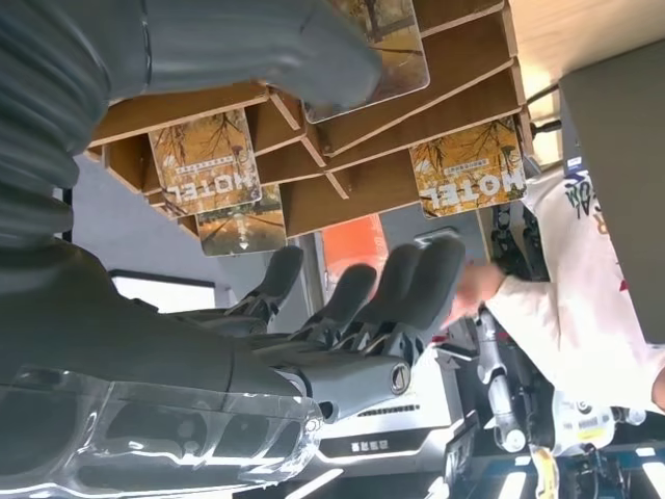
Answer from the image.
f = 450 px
**Question:** is the spot at pixel 144,111 more distant from the lens than the spot at pixel 663,33
**Answer:** No.

**Question:** Need depth of the spot at pixel 645,146 from the camera. Tell me briefly.
**Answer:** Roughly 312 mm from the viewpoint.

**Question:** Is it more than 300 mm from the camera to the spot at pixel 573,158?
**Answer:** Yes.

**Question:** Tell me how far into the scene the spot at pixel 662,253 sits, measured from the camera. Answer in a sentence.
**Answer:** The spot at pixel 662,253 sits about 269 mm away.

**Question:** Please give distance of the spot at pixel 663,33 from the spot at pixel 237,214. Answer in a sentence.
**Answer:** It's about 364 mm.

**Question:** For this image, determine the depth of the spot at pixel 237,214. Answer in a sentence.
**Answer:** I'd estimate 266 mm.

